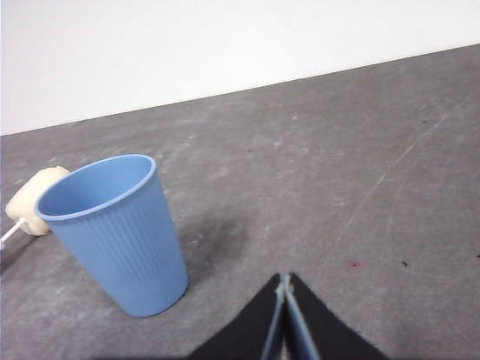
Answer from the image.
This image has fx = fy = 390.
Teleop here, how wide is the cup at (114,233) so I can set the jaws, in cm? Reply in plain English.
Probably around 6.9 cm.
What would a ruler say the cup at (114,233) is, lengthwise, in cm? Reply in plain English.
Maybe 12.2 cm.
Estimate depth: the cup at (114,233). (in cm) Reply in plain English.
The depth is 24.6 cm.
